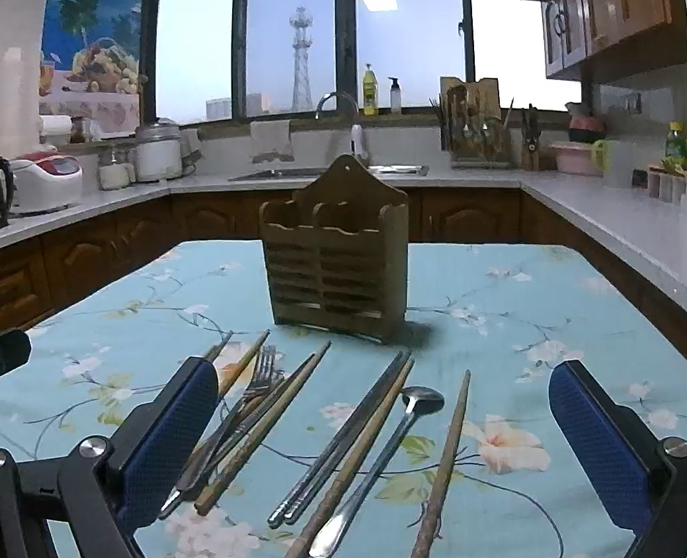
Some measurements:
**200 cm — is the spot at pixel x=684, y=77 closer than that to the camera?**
Yep.

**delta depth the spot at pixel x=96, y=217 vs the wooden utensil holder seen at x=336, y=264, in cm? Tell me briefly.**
It's 83.3 cm deeper.

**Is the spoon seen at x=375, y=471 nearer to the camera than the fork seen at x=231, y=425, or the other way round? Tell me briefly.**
Going with the spoon.

